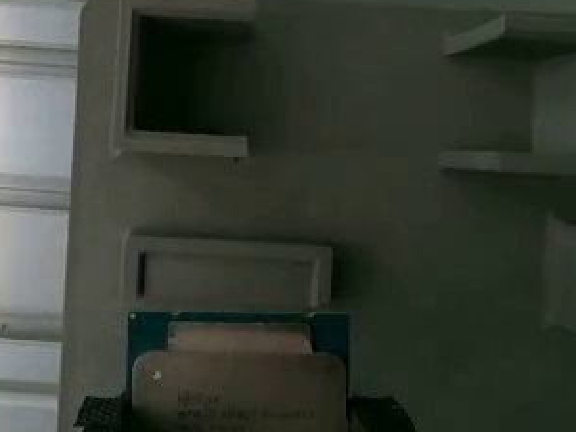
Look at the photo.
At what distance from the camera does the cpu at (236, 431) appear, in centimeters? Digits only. 14.9
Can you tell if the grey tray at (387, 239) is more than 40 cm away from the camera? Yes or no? No
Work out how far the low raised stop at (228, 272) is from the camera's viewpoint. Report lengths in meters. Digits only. 0.212
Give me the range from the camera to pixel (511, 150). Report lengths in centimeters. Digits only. 23.2
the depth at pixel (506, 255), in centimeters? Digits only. 23.6
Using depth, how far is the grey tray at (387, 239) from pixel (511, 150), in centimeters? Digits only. 4.6
